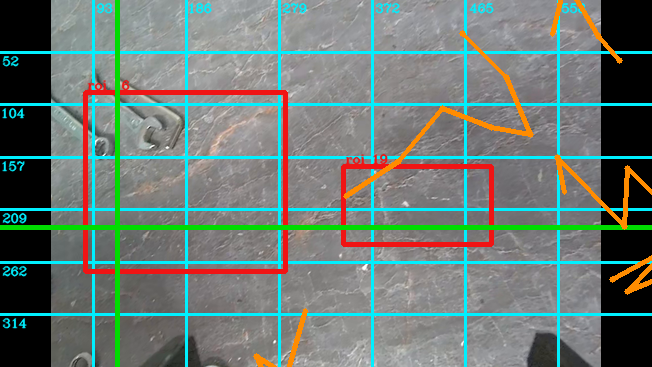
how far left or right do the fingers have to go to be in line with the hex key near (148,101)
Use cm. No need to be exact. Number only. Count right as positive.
-21
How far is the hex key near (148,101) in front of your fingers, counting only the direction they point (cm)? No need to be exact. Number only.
27
